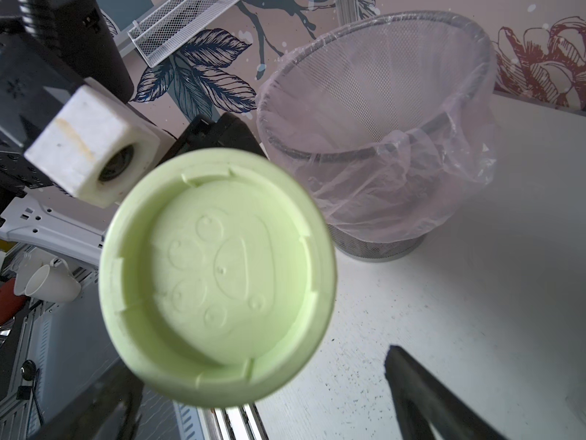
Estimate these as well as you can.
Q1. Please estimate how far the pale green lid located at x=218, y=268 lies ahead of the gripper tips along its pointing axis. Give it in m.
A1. 0.007 metres

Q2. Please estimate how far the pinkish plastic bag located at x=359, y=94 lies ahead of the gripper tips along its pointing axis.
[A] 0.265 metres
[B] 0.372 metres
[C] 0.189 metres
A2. [B]

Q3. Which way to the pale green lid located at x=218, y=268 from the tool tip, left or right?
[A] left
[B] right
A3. [A]

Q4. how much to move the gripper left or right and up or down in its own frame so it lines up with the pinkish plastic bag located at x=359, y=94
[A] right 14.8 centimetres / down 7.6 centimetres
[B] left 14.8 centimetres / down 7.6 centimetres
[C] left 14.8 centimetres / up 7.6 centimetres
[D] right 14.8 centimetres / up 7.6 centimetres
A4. [D]

